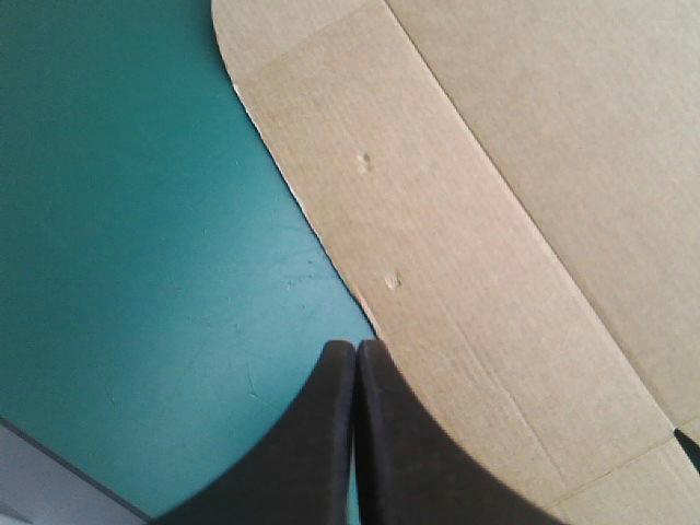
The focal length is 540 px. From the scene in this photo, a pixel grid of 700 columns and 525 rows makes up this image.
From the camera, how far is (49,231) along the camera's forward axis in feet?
0.935

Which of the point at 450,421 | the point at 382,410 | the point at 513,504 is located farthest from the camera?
the point at 450,421

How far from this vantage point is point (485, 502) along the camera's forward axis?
6.4 cm

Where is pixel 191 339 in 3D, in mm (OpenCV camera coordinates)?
(-81, 53, 279)

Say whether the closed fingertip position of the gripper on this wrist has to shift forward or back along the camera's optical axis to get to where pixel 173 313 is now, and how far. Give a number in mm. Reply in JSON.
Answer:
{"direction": "forward", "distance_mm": 158}

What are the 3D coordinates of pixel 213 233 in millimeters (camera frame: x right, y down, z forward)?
(-73, -2, 292)

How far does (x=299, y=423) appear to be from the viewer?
0.275 ft

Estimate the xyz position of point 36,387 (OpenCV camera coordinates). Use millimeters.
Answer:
(-153, 74, 267)

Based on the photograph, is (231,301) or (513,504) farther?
(231,301)

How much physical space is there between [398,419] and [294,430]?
0.65 inches

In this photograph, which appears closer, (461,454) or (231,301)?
(461,454)

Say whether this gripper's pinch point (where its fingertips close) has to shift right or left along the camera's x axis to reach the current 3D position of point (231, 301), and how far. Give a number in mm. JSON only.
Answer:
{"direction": "left", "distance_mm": 63}

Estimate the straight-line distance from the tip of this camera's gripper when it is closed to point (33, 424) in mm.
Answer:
216

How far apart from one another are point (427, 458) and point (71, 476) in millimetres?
247

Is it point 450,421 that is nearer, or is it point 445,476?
point 445,476

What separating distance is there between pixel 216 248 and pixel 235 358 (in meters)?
0.059

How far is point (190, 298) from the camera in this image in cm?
28.3

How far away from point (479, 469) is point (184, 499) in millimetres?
231

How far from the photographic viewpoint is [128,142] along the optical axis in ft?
0.983

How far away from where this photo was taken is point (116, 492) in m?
0.259

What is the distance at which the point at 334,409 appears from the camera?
89 mm

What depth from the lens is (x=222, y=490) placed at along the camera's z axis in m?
0.066

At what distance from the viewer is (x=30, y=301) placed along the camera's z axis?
0.906ft

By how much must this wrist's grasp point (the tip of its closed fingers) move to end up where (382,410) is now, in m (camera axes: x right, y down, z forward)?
(0.004, -0.004, -0.034)

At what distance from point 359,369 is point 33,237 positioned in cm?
24.7

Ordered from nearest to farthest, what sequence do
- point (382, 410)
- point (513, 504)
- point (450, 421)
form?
point (513, 504), point (382, 410), point (450, 421)

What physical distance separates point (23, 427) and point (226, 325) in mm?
105
